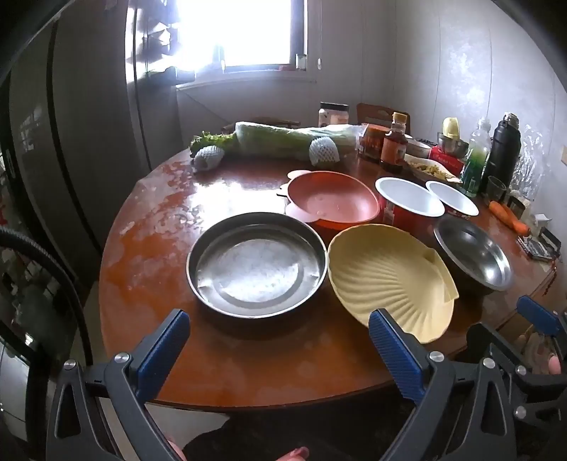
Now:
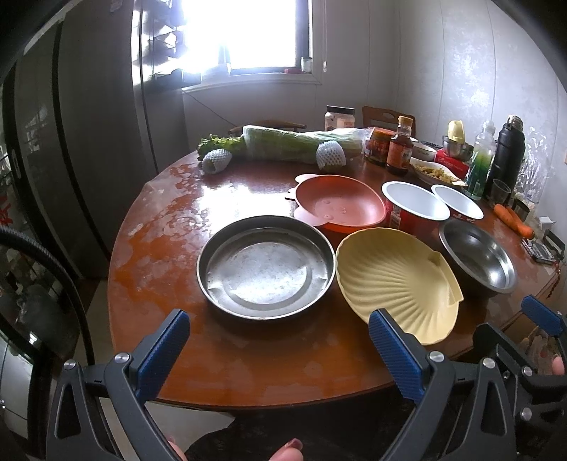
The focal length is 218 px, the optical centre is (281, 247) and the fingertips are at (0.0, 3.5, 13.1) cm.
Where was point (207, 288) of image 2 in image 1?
[197, 286]
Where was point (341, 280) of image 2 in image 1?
[334, 277]
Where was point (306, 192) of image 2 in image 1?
[298, 188]
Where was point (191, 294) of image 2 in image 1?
[182, 293]
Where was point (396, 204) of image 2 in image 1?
[389, 200]
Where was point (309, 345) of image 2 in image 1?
[301, 345]
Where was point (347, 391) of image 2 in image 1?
[342, 391]
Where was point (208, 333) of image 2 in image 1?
[199, 332]
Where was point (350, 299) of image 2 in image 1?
[343, 297]
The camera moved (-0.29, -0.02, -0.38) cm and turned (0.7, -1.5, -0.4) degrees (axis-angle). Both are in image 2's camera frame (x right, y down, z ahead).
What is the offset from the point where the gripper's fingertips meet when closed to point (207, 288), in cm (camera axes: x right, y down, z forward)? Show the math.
Match in image 1: (197, 286)
Lens distortion: small
With the camera's turn undone = (197, 286) rotated by (-0.7, 1.5, 0.4) degrees = (203, 288)
Parallax in x = 203 - 207 = -4 px, too small to triangulate
Estimated depth ≈ 20.6 cm
Right of the camera ≈ -7.4 cm
Down from the camera ≈ 4.0 cm
Offset = (right, down, depth) - fingertips = (-7.4, 4.0, 20.6) - (0.0, 3.5, 13.1) = (-7.4, 0.5, 7.5) cm
Between the fingers? no
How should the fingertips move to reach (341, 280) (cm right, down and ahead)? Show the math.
Match in image 1: (334, 277)
Lens distortion: small
With the camera's turn undone = (334, 277) rotated by (-0.7, 1.5, 0.4) degrees = (340, 280)
Parallax in x = 340 - 341 = -1 px, too small to triangulate
Estimated depth ≈ 19.3 cm
Right of the camera ≈ 5.5 cm
Down from the camera ≈ 3.0 cm
Offset = (right, down, depth) - fingertips = (5.5, 3.0, 19.3) - (0.0, 3.5, 13.1) = (5.5, -0.5, 6.2) cm
Between the fingers? no
